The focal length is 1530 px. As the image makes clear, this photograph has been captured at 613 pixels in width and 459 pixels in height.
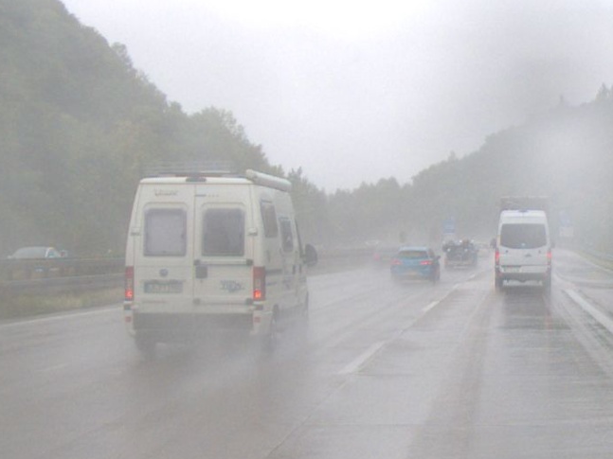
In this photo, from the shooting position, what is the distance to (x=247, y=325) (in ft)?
66.4

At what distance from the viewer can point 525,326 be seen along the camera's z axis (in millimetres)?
51413

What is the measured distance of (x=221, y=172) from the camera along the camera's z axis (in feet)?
67.3

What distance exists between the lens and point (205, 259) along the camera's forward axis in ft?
66.7

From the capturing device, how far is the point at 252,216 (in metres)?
20.3

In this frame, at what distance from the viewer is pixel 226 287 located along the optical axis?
2026 cm

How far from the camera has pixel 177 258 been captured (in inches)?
802

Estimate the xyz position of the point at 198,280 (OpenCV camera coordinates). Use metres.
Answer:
(-1.38, 0.63, 20.32)

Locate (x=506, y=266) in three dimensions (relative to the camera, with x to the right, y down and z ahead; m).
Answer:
(6.74, 1.19, 51.44)

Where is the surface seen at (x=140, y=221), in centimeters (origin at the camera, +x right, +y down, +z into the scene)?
(-213, -9, 2050)

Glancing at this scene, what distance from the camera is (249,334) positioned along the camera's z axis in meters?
20.2

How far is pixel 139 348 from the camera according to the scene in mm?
20382
